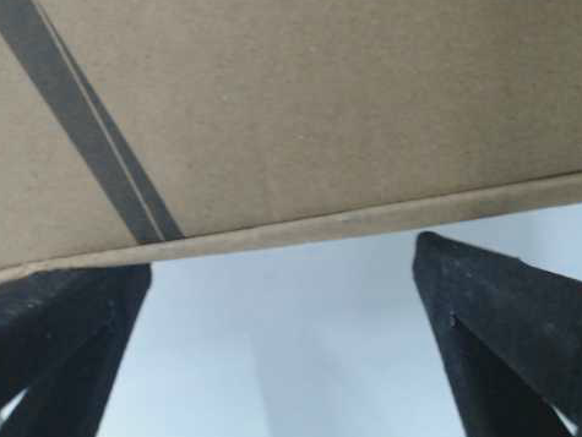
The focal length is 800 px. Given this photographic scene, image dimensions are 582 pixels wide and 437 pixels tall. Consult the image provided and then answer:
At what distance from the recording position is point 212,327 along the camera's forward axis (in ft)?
0.924

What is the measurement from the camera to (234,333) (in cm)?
28.2

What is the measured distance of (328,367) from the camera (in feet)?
0.938

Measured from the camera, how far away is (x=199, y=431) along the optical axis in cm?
29.4

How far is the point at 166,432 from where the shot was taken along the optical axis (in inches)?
11.62

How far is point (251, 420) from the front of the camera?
292 millimetres

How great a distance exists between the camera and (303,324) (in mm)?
280

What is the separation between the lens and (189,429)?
0.294 metres

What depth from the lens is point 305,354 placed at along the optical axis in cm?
28.4
